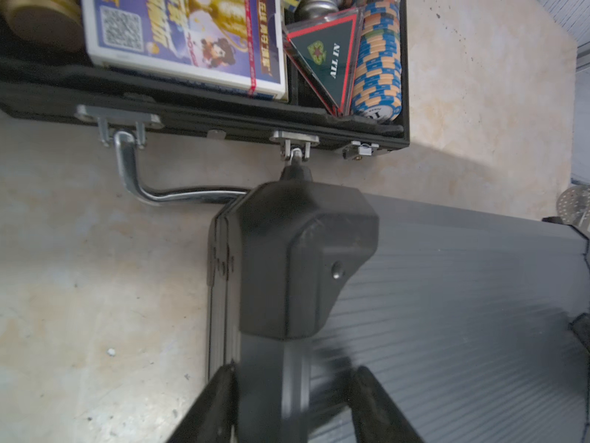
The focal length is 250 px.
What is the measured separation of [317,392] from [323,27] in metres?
0.18

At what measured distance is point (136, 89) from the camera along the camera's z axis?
10.7 cm

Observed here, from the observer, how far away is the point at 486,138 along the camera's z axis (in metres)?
0.34

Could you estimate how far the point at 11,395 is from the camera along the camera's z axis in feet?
0.36

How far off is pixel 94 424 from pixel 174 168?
0.453ft

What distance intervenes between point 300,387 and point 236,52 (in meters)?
0.14

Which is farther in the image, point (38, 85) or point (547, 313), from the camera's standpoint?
point (547, 313)

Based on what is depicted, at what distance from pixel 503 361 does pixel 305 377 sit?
147 millimetres

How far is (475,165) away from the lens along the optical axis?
0.32 metres

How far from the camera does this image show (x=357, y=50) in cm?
17.0

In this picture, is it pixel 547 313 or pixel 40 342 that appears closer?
pixel 40 342

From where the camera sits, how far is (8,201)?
0.11 m

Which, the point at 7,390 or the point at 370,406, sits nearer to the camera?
the point at 370,406

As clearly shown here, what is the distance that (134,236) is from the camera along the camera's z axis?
0.443 ft

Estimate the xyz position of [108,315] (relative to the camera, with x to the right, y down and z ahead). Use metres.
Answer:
(-0.102, 0.048, 0.129)

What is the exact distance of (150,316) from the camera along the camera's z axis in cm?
13.9

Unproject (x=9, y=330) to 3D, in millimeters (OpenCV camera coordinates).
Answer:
(-137, 49, 109)
